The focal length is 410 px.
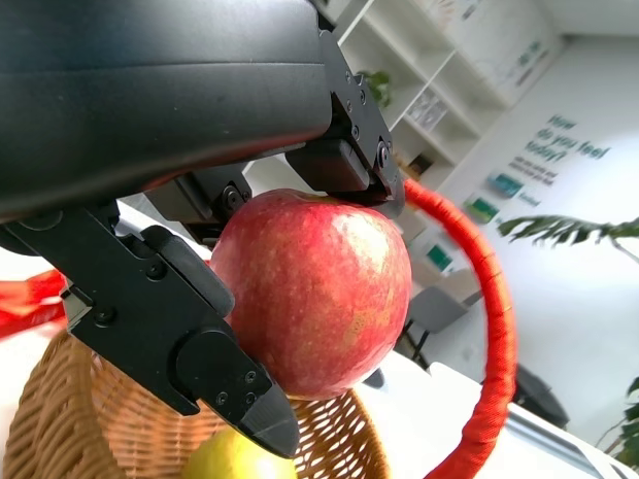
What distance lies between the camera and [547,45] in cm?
347.2

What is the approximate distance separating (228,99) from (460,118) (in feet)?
13.75

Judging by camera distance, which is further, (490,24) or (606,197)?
(490,24)

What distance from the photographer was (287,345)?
110 millimetres

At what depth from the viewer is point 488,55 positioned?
11.290 feet

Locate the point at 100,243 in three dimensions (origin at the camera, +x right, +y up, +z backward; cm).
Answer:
(-4.0, -0.1, -7.5)

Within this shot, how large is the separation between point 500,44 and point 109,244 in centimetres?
404.9

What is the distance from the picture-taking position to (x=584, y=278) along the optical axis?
2445 millimetres

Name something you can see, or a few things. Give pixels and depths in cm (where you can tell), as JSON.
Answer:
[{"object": "apple", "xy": [313, 291], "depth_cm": 11.0}, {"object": "yellow-green fruit", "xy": [236, 463]}]

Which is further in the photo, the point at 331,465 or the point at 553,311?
the point at 553,311

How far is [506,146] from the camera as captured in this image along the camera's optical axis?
3492 mm

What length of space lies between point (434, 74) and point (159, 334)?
393.7 cm

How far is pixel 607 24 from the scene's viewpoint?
300.7 centimetres

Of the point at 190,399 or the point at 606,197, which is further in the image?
the point at 606,197

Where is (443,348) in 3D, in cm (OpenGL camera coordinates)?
(88.9, -78.2, -290.0)

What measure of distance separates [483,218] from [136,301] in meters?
3.56

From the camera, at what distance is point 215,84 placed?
65 millimetres

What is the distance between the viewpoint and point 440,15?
3244 mm
